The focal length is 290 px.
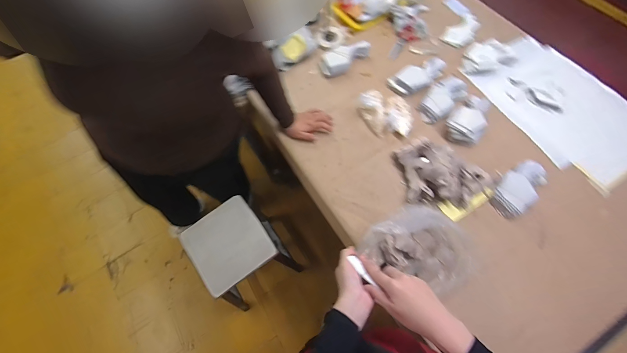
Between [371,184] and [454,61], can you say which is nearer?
[371,184]

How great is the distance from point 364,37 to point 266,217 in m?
0.95

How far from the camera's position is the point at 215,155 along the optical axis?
2.836ft

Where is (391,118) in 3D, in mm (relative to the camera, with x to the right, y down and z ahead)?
(239, -178, 893)

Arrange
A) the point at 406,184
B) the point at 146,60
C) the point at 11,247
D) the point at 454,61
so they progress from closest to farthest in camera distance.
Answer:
the point at 146,60 < the point at 406,184 < the point at 454,61 < the point at 11,247

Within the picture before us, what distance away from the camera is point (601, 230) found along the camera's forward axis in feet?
2.52

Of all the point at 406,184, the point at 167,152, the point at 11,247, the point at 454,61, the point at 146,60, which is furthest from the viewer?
the point at 11,247

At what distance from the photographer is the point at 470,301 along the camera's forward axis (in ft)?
2.33

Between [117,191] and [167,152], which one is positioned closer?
[167,152]

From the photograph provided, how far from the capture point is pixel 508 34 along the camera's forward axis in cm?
106.3

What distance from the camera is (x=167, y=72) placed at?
715 millimetres

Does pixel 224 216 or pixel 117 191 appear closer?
pixel 224 216

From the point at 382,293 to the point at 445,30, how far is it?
1042 millimetres

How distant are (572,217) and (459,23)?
0.77m

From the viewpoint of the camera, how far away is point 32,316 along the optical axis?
1312 millimetres

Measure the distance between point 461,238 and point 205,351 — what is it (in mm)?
1209

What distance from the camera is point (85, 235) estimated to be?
1.53 metres

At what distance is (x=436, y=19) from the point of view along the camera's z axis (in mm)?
1121

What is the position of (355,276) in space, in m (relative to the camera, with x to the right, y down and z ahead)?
(0.074, 0.175, 0.512)

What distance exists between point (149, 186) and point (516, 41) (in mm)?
1485

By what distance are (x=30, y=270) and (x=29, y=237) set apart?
0.18 m

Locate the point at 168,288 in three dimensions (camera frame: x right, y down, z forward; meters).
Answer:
(-0.696, 0.540, 1.402)

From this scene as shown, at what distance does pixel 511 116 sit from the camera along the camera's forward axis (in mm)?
971
